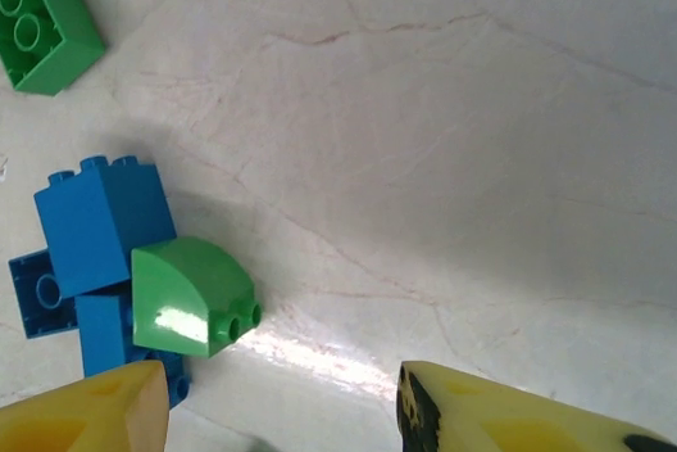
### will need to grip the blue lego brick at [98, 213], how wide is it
4.3 cm.

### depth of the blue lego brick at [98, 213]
16.5 cm.

